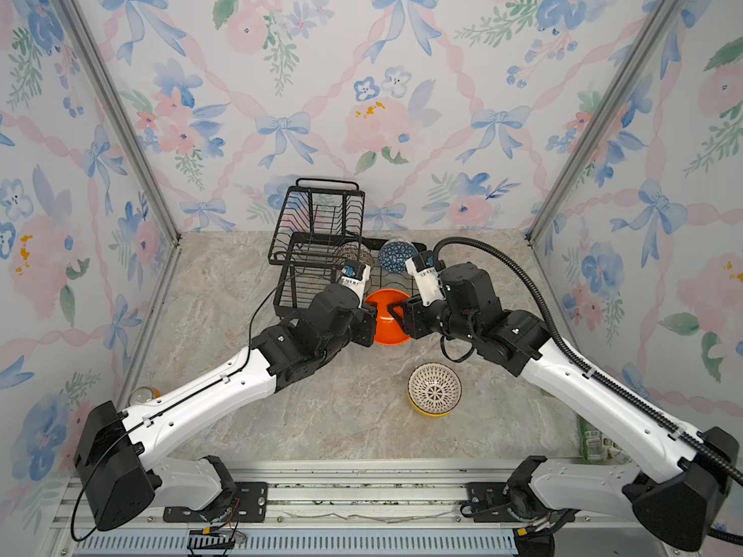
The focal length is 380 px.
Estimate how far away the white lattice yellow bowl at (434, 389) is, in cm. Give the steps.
Real span: about 12.4 cm
Endpoints: (406, 389), (463, 389)
Apparent span = 463 - 406 = 57 px
Depth = focal length * real span / apparent span = 380 * 12.4 / 57 = 82.7 cm
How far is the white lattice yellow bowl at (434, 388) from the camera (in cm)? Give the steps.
Real span: about 11.8 cm
Endpoints: (434, 361), (434, 416)
Apparent span = 416 - 361 = 55 px
Depth = focal length * real span / apparent span = 380 * 11.8 / 55 = 81.5 cm
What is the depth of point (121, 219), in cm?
97.7
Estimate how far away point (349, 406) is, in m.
0.879
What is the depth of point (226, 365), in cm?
49.6
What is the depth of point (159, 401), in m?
0.447
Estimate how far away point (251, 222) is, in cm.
122.7
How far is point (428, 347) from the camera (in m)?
0.976
